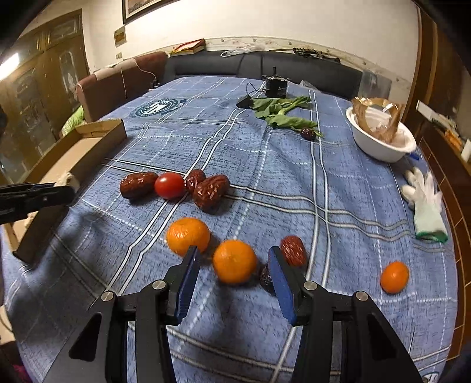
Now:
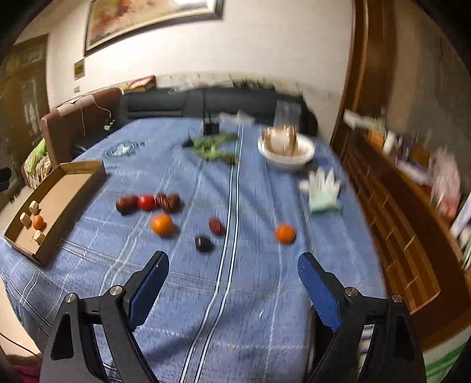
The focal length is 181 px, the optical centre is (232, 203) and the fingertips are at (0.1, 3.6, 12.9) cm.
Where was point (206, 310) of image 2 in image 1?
out of view
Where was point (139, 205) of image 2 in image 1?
[158, 190]
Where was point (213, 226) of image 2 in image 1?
[290, 252]
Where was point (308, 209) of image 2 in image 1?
[414, 228]
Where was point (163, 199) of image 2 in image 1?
[198, 183]
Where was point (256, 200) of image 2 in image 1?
[353, 205]
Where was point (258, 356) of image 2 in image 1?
out of view
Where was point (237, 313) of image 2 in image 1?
out of view
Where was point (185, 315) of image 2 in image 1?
out of view
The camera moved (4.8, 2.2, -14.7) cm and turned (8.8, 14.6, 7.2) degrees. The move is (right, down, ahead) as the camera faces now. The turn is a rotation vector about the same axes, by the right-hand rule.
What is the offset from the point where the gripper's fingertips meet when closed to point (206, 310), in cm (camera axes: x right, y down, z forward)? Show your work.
In image 1: out of view, so can't triangulate
Estimated depth ≈ 19.2 cm
Right of the camera ≈ -3.2 cm
Down from the camera ≈ 13.0 cm
Offset = (right, down, depth) - fingertips = (-3.2, 13.0, 19.2) - (0.1, 3.6, 12.9) = (-3.3, 9.4, 6.3) cm
Between the fingers? no
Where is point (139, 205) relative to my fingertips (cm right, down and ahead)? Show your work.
In image 1: (158, 190)
Lens distortion: too large to triangulate
Estimated depth ≈ 30.3 cm
Right of the camera ≈ -17.3 cm
Down from the camera ≈ 0.3 cm
Offset = (right, down, depth) - fingertips = (-17.3, 0.3, 30.3) - (0.1, 3.6, 12.9) = (-17.4, -3.3, 17.4) cm
Between the fingers? no
